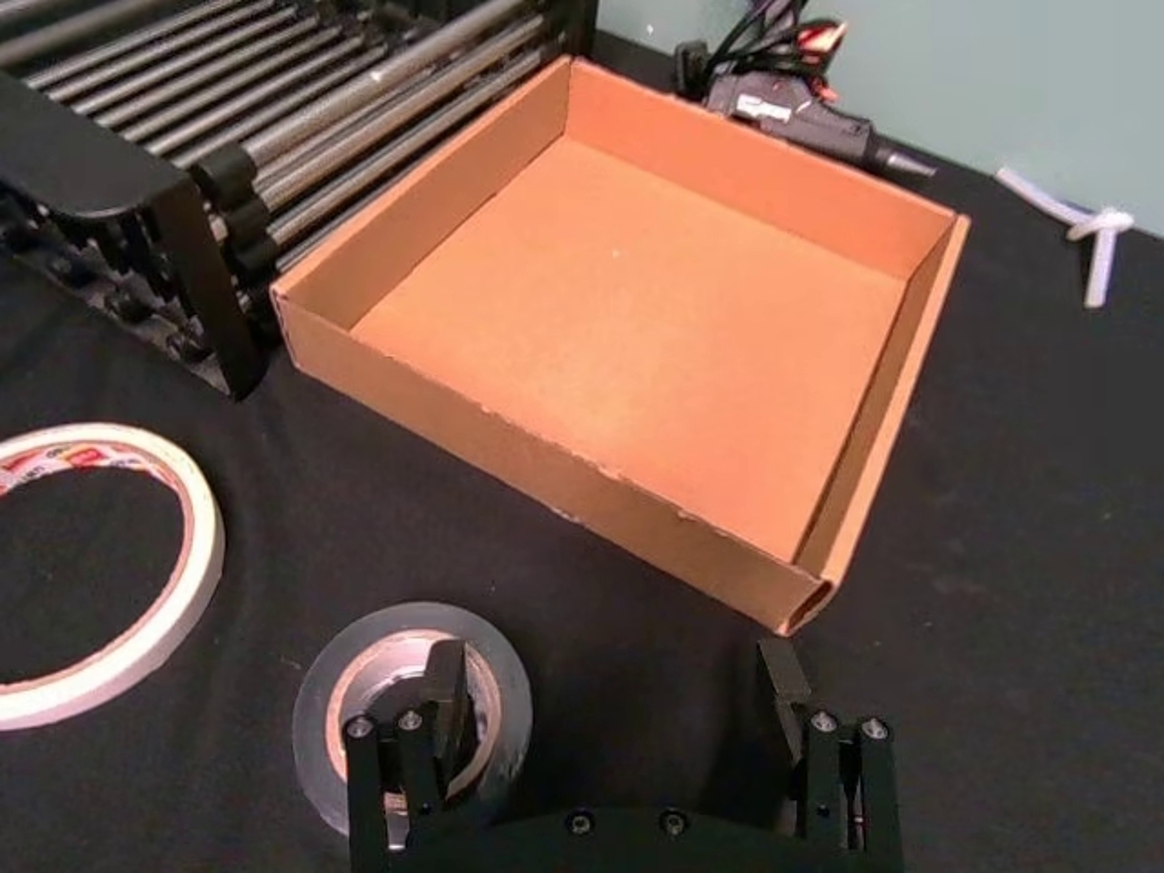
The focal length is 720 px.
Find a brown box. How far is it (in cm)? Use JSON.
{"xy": [661, 317], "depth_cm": 30.0}
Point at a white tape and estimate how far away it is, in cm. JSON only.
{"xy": [95, 681], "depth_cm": 18.3}
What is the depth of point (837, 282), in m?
0.328
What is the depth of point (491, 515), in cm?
23.9
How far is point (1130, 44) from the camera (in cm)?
32.6
